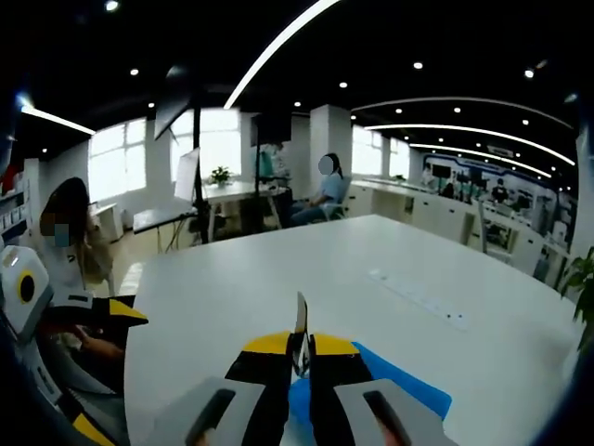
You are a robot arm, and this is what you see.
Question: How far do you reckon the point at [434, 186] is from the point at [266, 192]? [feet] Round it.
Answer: roughly 15 feet

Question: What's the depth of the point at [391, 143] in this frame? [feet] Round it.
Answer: roughly 16 feet

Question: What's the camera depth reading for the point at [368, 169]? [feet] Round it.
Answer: roughly 16 feet

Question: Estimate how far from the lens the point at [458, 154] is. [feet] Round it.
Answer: roughly 12 feet

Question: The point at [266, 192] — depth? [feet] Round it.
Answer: roughly 7 feet

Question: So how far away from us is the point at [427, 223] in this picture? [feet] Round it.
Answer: roughly 7 feet

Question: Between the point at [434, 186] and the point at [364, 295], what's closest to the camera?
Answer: the point at [364, 295]

